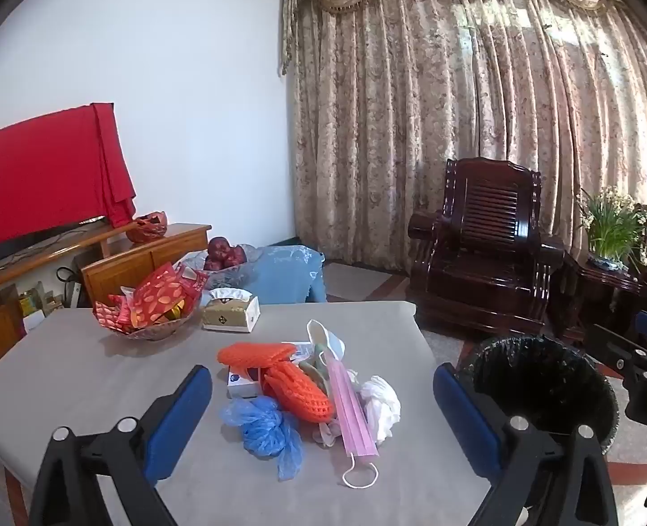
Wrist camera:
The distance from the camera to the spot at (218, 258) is 0.80 meters.
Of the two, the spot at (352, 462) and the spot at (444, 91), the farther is the spot at (444, 91).
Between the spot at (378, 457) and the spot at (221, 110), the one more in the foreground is the spot at (378, 457).
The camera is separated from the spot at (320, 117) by 2.25 meters.
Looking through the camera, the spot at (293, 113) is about 2.47 meters away.
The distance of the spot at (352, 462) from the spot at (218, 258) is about 0.69 meters.
